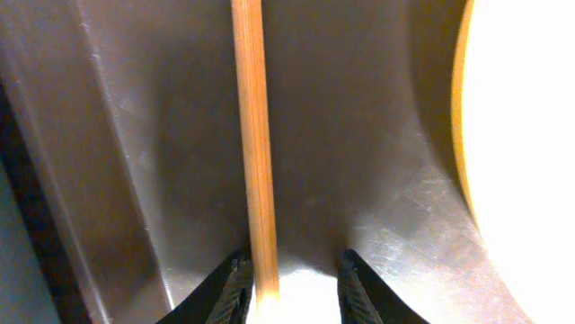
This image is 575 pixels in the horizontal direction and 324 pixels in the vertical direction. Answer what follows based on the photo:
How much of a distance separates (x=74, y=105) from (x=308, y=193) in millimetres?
70

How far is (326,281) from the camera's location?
95 mm

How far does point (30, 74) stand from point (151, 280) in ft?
0.22

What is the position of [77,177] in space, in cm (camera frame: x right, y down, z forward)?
(-5.9, 0.4, 8.1)

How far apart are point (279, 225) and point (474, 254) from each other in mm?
64

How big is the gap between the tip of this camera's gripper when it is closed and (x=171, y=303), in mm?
41

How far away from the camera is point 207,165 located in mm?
87

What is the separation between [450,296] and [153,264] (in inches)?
3.87

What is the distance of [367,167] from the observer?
3.45 inches

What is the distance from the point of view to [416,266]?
9.4 centimetres

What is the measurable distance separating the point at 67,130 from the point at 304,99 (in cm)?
6.6

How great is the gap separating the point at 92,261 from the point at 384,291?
8.0 cm

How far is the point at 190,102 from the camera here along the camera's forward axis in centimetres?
8.3

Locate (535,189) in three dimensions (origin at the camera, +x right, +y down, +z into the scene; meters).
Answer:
(0.072, 0.008, 0.085)

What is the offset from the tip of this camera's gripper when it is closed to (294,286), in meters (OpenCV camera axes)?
(0.002, 0.007, 0.000)

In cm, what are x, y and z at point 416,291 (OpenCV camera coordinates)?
(4.2, 4.3, 9.6)

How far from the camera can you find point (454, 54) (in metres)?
0.08

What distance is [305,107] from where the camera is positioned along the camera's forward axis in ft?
0.28

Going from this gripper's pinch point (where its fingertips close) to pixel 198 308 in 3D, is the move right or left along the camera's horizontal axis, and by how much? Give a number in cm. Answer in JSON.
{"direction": "left", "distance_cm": 1.8}

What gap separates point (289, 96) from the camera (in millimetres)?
83

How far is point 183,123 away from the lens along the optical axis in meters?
0.08
